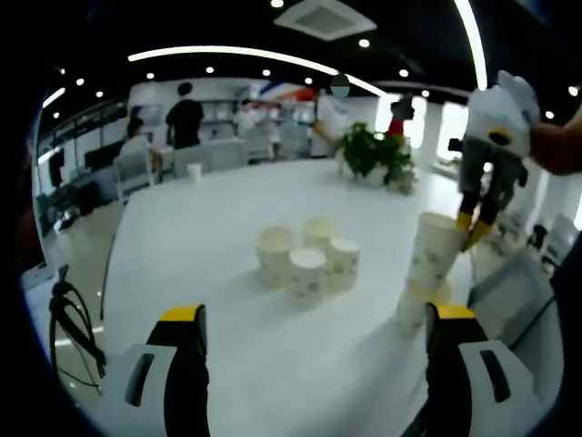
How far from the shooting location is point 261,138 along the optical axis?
8.852ft

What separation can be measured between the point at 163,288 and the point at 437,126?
5.740 metres

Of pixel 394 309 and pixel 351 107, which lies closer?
pixel 394 309

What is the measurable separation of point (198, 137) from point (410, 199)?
2.375 metres

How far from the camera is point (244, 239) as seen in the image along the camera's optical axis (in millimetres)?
434

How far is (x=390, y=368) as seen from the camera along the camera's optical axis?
19.0 cm

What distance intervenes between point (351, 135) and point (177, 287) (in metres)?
0.877

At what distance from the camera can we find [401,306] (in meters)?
0.238

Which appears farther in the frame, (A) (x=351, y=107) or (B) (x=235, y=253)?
(A) (x=351, y=107)

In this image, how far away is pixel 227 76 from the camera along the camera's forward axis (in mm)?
3442

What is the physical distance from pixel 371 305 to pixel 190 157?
1.076 metres

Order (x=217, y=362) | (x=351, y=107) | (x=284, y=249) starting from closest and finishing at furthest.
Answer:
(x=217, y=362) < (x=284, y=249) < (x=351, y=107)

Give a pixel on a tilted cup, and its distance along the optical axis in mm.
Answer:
(437,248), 179 mm

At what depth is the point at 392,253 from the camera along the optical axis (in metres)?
0.428

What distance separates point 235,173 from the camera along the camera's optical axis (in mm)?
959

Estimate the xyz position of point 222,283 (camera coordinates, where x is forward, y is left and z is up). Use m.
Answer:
(0.309, 0.156, -0.106)

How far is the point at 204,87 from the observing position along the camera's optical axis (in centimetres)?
324.1

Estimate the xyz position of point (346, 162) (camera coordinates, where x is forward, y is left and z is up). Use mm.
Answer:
(923, -184, 305)
